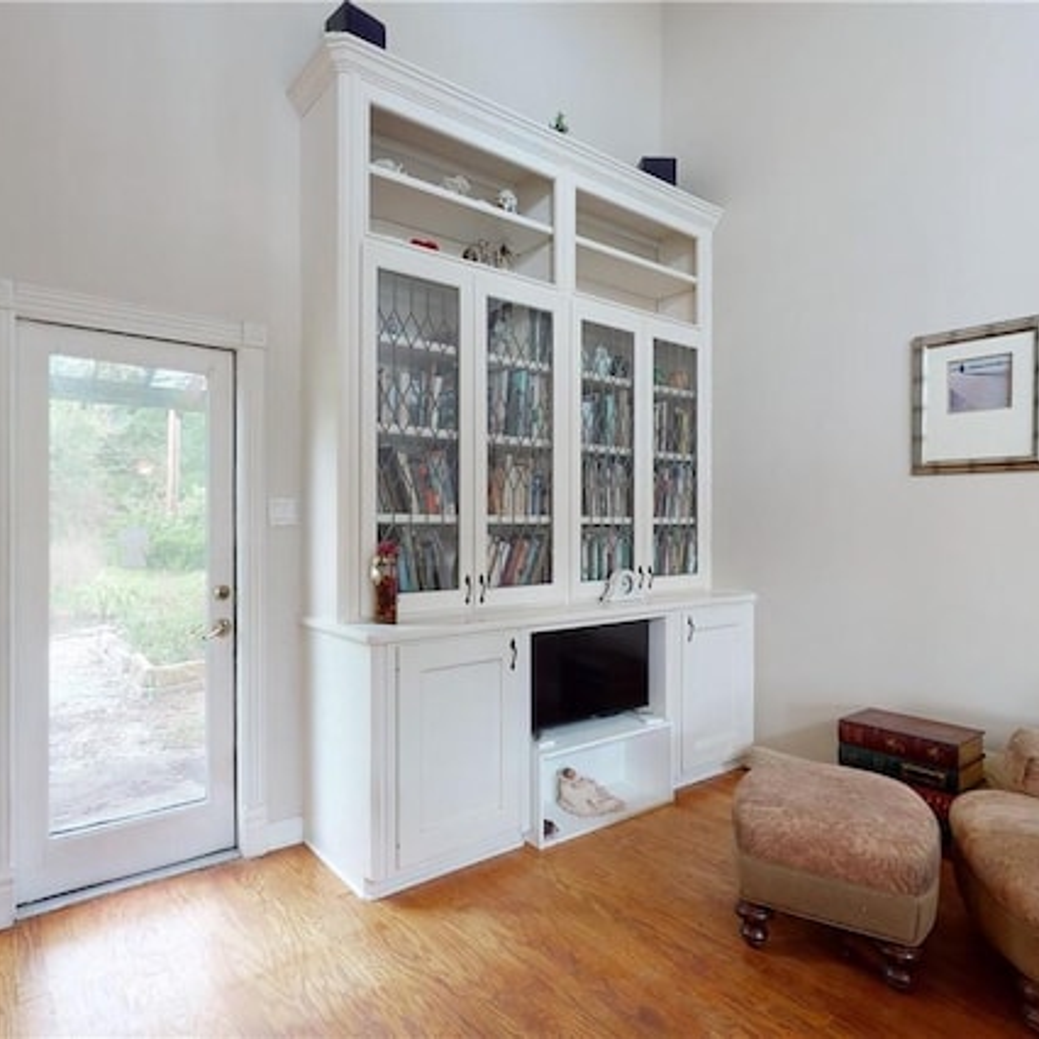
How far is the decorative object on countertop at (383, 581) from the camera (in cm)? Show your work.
Edges: (385, 539), (385, 624)
True span ≈ 30.7 cm
Span in the image = 624 - 539 = 85 px
Focal length ≈ 680 px
Distance from the camera = focal length * true span / span in the image = 680 * 30.7 / 85 = 245.6 cm
